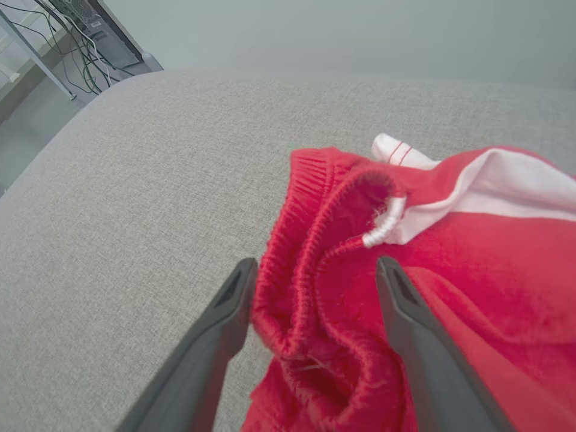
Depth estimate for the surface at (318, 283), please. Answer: 10.7 centimetres
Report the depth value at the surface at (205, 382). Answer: 6.3 centimetres
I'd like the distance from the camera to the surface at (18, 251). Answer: 29.0 centimetres
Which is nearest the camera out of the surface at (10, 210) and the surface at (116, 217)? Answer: The surface at (116, 217)
